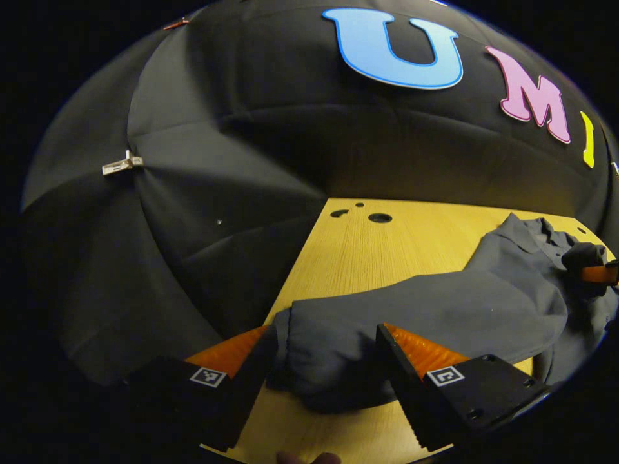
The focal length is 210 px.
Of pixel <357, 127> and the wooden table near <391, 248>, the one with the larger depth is pixel <357, 127>.
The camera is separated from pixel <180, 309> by 41.3 centimeters.
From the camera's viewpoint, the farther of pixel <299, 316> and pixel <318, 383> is pixel <299, 316>.
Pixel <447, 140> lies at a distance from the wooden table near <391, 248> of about 33.9 centimeters.
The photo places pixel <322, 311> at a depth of 18.9 centimeters.
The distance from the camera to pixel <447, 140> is 35.9 centimeters.
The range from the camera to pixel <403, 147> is 40.7 centimeters.
